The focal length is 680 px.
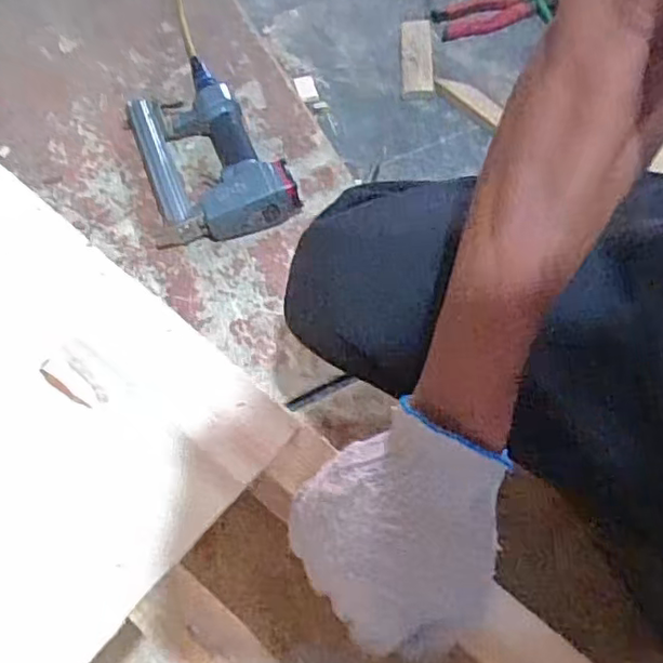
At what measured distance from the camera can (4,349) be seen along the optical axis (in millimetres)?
431

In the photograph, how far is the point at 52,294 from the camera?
450 mm

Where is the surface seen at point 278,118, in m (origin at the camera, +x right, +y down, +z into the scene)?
(-0.067, -0.271, 0.855)

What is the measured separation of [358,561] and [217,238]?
0.514 metres

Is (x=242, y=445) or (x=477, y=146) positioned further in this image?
(x=477, y=146)

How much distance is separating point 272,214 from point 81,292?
347 millimetres

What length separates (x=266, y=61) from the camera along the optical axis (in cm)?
93.6

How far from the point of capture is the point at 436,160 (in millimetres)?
839

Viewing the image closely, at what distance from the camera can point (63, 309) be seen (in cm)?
44.6

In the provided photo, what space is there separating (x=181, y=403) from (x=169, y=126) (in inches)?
21.63

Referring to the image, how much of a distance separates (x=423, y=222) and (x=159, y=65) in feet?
1.969

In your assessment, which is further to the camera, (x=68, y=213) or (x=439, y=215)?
(x=68, y=213)

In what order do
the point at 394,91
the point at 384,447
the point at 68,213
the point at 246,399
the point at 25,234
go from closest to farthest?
the point at 384,447 → the point at 246,399 → the point at 25,234 → the point at 68,213 → the point at 394,91

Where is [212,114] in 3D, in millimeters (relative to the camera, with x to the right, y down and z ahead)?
(-145, -265, 819)

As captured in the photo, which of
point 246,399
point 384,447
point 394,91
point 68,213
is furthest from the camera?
point 394,91

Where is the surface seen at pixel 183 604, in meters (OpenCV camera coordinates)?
(-0.081, 0.148, 0.369)

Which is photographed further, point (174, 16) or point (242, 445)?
point (174, 16)

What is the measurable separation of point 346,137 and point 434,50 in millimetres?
176

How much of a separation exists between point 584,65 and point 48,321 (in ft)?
1.148

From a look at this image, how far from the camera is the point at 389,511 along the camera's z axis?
341 mm

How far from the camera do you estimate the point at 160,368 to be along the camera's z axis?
0.421m

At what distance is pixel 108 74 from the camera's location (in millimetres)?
917

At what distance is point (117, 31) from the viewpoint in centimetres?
95.3
